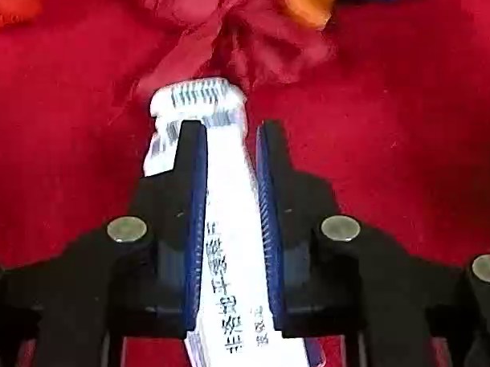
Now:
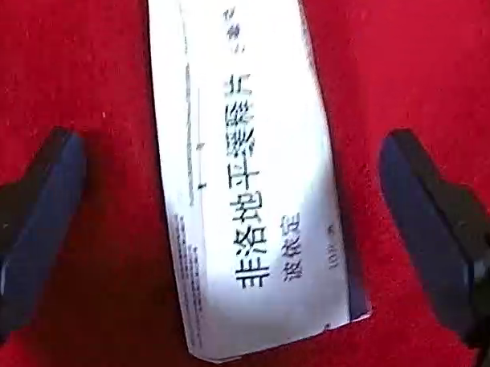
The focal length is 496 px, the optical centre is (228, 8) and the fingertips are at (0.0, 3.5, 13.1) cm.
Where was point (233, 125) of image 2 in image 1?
[211, 255]
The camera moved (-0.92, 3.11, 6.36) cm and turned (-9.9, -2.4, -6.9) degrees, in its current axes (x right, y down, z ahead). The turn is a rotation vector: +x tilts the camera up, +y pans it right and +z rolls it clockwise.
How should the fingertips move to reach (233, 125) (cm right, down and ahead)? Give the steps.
Match in image 1: (211, 255)
Lens distortion: too large to triangulate
Estimated depth ~ 11.0 cm
Right of the camera = (x - centre x) * depth / focal length = (233 - 228) * 11.0 / 496 = 0.1 cm
Down from the camera = (y - centre y) * depth / focal length = (125 - 8) * 11.0 / 496 = 2.6 cm
Offset = (right, down, depth) - fingertips = (0.1, 2.6, 11.0) - (0.0, 3.5, 13.1) = (0.1, -0.9, -2.1) cm
Between the fingers? maybe
